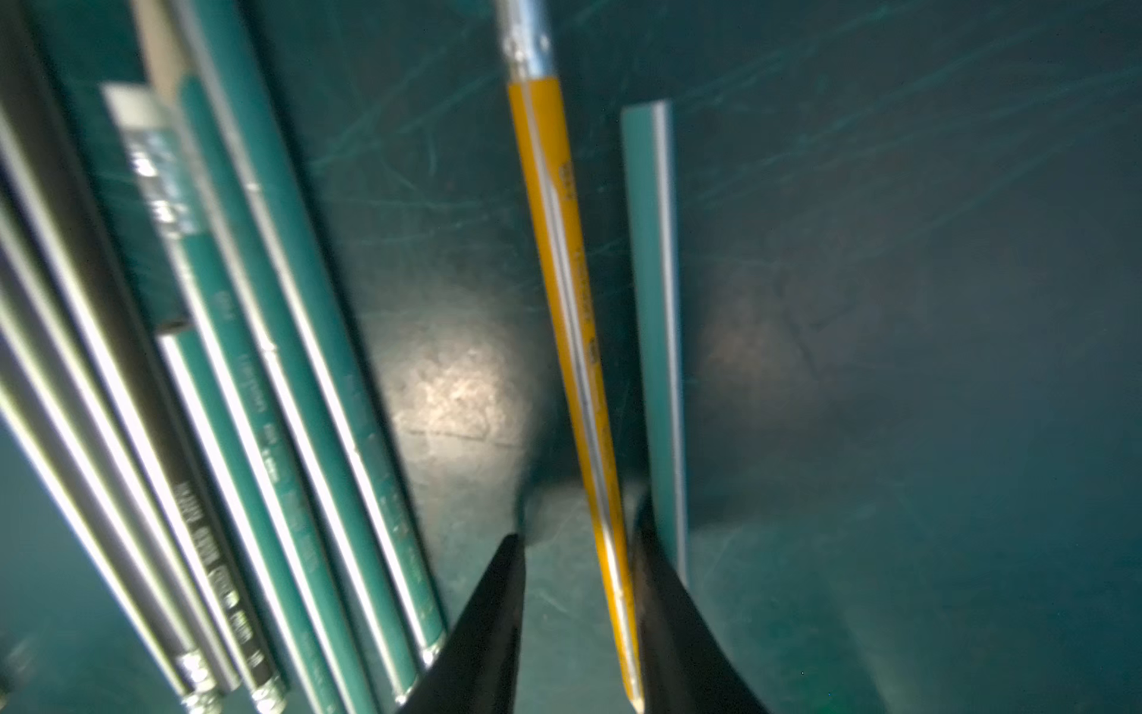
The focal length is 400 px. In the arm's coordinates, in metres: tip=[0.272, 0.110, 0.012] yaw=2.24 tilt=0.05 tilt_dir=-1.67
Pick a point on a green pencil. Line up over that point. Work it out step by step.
Green pencil: at (655, 309)
Spot straight below the gripper: (590, 555)
Error right in the image ≈ 0.010 m
Error up in the image ≈ 0.062 m
Image right, in the arm's axes = (cos(yaw), sin(yaw)) = (cos(2.24), sin(2.24)) = (-0.620, 0.784)
Image up, in the arm's axes = (-sin(yaw), cos(yaw)) = (-0.784, -0.620)
Move = error right × image right + error up × image up = 0.010 × (-0.620, 0.784) + 0.062 × (-0.784, -0.620) = (-0.055, -0.031) m
Target = tip + move = (0.272, 0.110) + (-0.055, -0.031) = (0.217, 0.079) m
Length of the move = √((-0.055)² + (-0.031)²) = 0.063 m
Lined up already (within 0.02 m)? 0.063 ≥ 0.02, so no
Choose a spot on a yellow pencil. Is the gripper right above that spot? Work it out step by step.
Yellow pencil: at (557, 247)
Spot straight below the gripper: (590, 555)
Error right in the image ≈ -0.007 m
Error up in the image ≈ 0.072 m
Image right, in the arm's axes = (cos(yaw), sin(yaw)) = (cos(2.24), sin(2.24)) = (-0.620, 0.784)
Image up, in the arm's axes = (-sin(yaw), cos(yaw)) = (-0.784, -0.620)
Move = error right × image right + error up × image up = -0.007 × (-0.620, 0.784) + 0.072 × (-0.784, -0.620) = (-0.052, -0.050) m
Target = tip + move = (0.272, 0.110) + (-0.052, -0.050) = (0.220, 0.060) m
Length of the move = √((-0.052)² + (-0.050)²) = 0.072 m
Lined up (within 0.02 m)? 0.072 ≥ 0.02, so no
